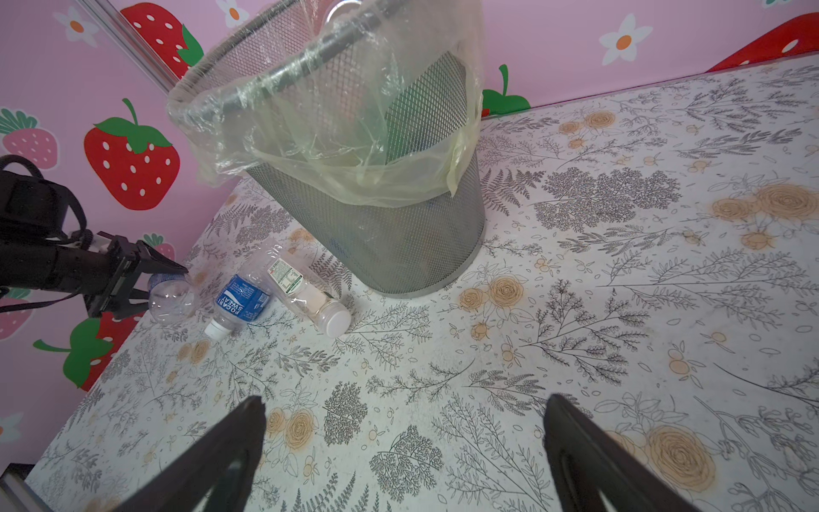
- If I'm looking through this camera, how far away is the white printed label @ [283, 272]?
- about 418 mm
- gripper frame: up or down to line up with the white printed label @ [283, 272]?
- down
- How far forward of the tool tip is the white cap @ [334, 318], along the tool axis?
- about 225 mm
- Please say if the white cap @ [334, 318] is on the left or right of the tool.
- left
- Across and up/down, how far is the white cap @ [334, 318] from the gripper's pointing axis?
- left by 85 mm and down by 147 mm
